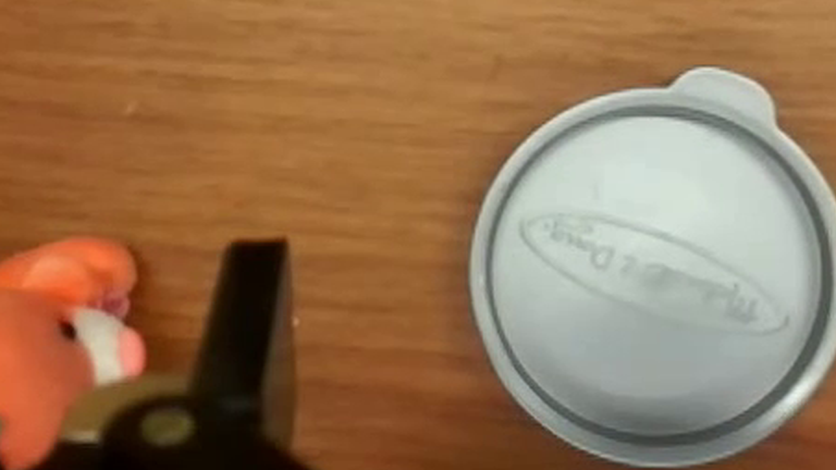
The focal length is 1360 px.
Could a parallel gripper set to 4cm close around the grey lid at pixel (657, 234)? No.
